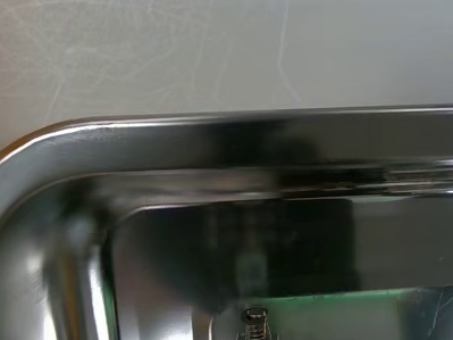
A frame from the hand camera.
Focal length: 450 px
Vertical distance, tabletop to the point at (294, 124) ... 0.03 m
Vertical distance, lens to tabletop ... 0.13 m
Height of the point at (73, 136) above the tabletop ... 0.03 m
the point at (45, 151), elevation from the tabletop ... 0.03 m
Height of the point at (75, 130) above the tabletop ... 0.03 m
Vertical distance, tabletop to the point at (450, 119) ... 0.03 m
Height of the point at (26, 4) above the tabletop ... 0.00 m
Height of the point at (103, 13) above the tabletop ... 0.00 m
